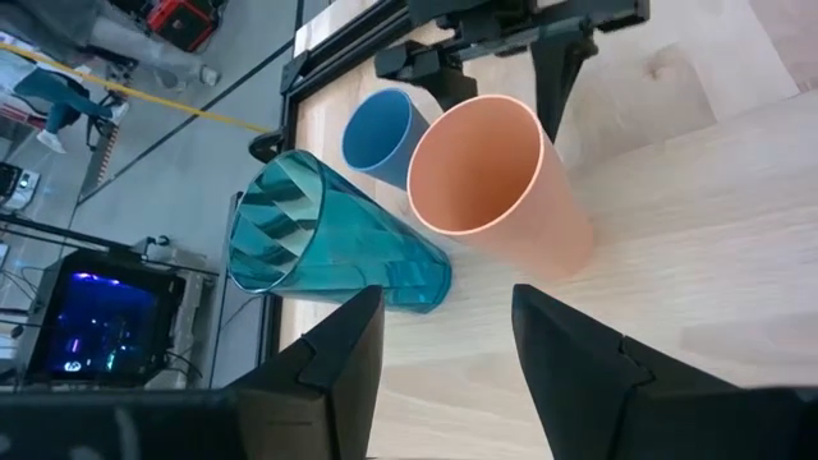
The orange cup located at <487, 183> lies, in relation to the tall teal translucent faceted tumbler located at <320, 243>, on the right side of it in the image.
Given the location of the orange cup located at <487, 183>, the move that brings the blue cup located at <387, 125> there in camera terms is 0.07 m to the right, 0.07 m down and 0.14 m back.
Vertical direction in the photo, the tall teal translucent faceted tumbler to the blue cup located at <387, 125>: up.
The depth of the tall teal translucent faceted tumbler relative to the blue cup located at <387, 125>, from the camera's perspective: closer.
